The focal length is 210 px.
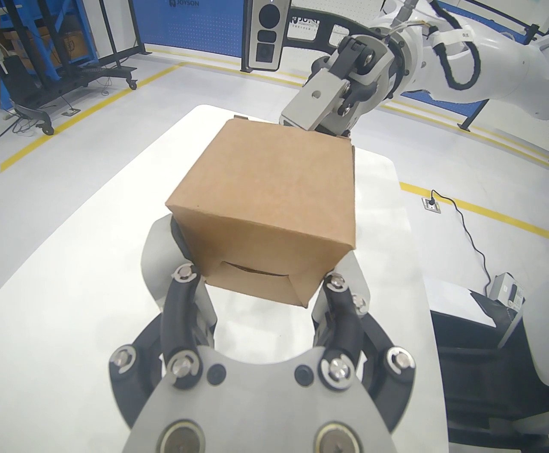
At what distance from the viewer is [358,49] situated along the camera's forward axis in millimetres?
128

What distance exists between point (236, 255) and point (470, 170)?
2608 millimetres

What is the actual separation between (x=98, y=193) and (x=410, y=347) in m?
0.556

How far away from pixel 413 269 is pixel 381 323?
134mm

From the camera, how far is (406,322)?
0.976 ft

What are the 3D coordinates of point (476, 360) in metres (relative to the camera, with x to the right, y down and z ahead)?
(0.588, 0.356, 0.504)

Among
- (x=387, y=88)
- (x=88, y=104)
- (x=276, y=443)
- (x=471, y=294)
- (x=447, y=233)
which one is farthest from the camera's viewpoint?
(x=88, y=104)

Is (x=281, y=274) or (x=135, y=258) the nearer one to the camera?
(x=281, y=274)

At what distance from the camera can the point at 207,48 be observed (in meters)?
2.548

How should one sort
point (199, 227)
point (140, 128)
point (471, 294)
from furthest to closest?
point (140, 128) → point (471, 294) → point (199, 227)

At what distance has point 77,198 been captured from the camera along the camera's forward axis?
1110 mm

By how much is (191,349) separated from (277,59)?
250 mm

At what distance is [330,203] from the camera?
9.1 cm

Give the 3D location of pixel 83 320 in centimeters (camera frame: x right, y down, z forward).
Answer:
(-21.6, 10.9, 23.5)

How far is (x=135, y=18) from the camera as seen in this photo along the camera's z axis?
2.449 metres

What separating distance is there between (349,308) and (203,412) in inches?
2.38

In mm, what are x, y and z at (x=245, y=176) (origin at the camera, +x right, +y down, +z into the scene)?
(-8, -25, 96)

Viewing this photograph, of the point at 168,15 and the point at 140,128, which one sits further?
the point at 168,15

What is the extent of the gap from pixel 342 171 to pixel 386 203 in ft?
1.398

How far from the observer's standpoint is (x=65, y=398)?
186 mm

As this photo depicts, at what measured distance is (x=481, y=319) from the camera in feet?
1.808

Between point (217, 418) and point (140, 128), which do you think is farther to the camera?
point (140, 128)

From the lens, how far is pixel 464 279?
3.586 ft
